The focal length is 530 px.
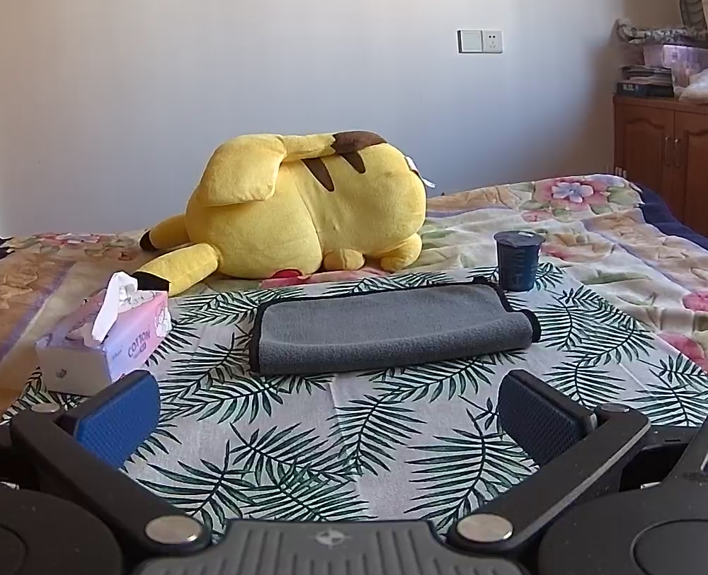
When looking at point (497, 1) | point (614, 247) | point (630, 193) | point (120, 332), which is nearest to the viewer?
point (120, 332)

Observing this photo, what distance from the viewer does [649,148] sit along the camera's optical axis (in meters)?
1.658

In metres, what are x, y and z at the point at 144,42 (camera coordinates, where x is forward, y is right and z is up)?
(1.541, -0.705, 0.823)

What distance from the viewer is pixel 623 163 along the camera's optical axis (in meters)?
1.832

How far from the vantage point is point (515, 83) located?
1.752 m

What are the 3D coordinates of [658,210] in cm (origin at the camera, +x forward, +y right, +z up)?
(101.9, 67.5, 16.0)

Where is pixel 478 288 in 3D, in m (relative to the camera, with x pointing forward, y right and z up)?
(0.640, 0.154, -0.002)

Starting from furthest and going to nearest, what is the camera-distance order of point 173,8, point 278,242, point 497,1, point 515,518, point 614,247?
point 497,1 → point 173,8 → point 614,247 → point 278,242 → point 515,518

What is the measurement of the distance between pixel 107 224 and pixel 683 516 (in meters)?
1.951

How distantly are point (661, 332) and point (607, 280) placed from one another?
6.70 inches

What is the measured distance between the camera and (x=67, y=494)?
0.069m

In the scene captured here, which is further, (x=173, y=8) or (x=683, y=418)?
(x=173, y=8)

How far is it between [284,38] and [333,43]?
6.61 inches

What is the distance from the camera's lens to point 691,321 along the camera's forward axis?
57.0cm

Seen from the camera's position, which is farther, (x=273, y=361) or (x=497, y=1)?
(x=497, y=1)

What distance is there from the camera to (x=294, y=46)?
5.317ft

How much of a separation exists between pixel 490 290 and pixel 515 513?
1.918ft

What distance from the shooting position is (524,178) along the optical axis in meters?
1.885

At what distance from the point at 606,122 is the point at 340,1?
112.2cm

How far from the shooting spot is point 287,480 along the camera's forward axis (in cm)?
35.7

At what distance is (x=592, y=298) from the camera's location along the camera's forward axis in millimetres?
624

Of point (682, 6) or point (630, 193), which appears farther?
point (682, 6)

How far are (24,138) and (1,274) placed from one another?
117.7 cm
